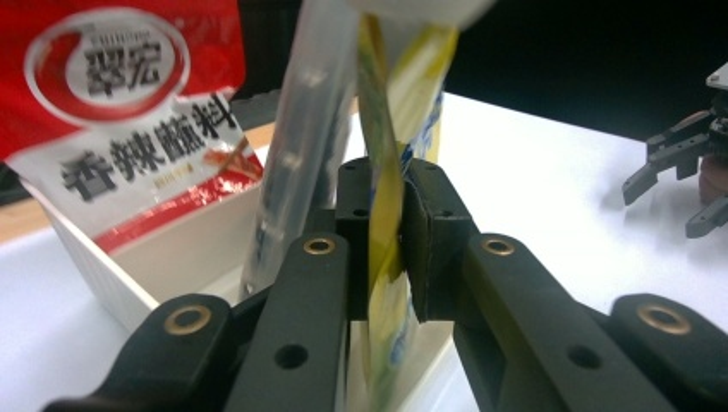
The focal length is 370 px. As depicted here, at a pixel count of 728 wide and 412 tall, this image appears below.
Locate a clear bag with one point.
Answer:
[296,162]

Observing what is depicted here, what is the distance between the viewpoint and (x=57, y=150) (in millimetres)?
203

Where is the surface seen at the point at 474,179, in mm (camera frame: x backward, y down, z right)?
(-420, -30, 124)

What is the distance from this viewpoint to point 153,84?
23.5 cm

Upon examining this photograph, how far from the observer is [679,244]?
13.38 inches

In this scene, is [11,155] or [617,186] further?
[617,186]

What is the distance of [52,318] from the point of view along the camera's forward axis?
233 mm

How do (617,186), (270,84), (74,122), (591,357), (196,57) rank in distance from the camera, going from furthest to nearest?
1. (270,84)
2. (617,186)
3. (196,57)
4. (74,122)
5. (591,357)

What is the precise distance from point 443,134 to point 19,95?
445 millimetres

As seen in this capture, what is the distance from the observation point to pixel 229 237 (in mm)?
256

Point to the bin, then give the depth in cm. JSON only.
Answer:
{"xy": [172, 258], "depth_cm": 23.2}

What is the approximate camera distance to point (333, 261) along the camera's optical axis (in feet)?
0.241

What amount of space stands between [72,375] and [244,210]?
13.0 centimetres

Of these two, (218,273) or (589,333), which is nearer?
(589,333)

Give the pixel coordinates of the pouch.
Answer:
(383, 213)

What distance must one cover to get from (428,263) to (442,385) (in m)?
0.157

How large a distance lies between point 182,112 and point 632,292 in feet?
1.156

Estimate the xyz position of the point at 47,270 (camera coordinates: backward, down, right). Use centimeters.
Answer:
(-26.7, 4.6, -22.9)

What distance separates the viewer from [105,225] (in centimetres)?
22.5

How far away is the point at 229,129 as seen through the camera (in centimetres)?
25.7
